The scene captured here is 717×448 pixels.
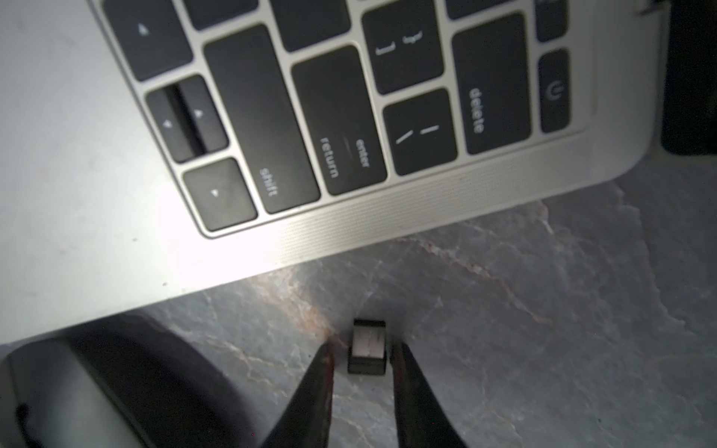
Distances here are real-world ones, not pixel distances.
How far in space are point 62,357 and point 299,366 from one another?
0.074 m

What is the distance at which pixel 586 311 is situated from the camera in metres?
0.089

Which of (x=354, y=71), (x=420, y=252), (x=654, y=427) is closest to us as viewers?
(x=354, y=71)

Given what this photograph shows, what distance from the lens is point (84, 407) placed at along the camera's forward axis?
0.263 ft

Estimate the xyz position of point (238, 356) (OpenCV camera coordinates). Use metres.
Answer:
(-0.047, 0.050, 0.097)

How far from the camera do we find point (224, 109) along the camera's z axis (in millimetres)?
65

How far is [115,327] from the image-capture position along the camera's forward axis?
9.4 centimetres

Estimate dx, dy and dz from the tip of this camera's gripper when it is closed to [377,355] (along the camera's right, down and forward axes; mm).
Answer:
(6, -4, -4)

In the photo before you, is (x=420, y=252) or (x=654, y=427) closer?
(x=420, y=252)

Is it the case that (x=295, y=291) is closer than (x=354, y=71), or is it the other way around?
(x=354, y=71)

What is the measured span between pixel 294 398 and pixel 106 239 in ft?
0.237

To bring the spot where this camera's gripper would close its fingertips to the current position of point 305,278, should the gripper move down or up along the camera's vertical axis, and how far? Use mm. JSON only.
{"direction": "up", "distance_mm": 31}

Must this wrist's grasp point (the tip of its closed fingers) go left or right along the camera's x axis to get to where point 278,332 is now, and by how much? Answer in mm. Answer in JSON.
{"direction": "left", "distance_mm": 31}

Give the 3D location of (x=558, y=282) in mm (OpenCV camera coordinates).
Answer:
(67, 21, 85)

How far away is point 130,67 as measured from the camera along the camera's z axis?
0.061 meters

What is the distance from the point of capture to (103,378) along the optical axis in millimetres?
80

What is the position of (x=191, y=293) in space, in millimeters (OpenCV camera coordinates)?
(-60, 25, 89)

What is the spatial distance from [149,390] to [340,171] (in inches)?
3.94

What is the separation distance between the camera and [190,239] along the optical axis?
77 millimetres

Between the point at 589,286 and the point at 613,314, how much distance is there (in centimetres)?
1.5

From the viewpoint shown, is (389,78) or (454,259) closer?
(389,78)

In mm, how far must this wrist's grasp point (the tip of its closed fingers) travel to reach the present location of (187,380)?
72

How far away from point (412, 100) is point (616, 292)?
93 millimetres

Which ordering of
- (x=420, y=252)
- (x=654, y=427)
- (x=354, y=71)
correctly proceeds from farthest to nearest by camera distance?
(x=654, y=427), (x=420, y=252), (x=354, y=71)

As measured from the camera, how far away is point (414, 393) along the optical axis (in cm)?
7.2

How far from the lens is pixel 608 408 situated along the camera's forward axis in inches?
4.02
